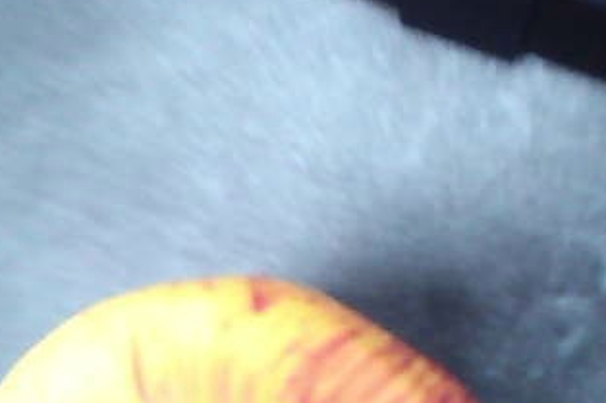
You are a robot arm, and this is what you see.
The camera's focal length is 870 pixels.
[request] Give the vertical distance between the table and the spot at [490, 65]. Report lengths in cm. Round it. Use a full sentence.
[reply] Relative to the table, the height of the spot at [490, 65] is 0cm.
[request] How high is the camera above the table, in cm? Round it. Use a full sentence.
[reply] The camera is 16cm above the table.
